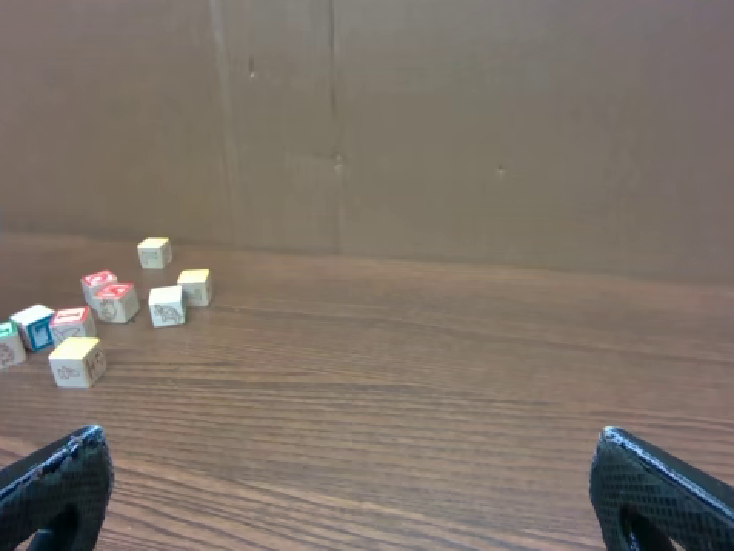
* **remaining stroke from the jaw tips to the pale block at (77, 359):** 10.3 inches.
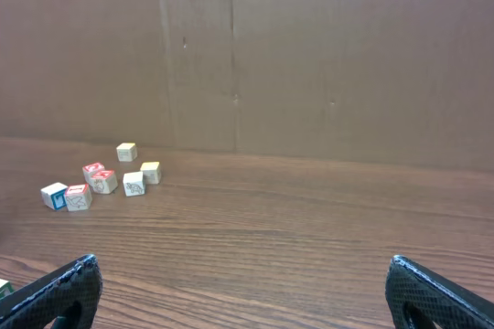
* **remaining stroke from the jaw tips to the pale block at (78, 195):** 12.6 inches.
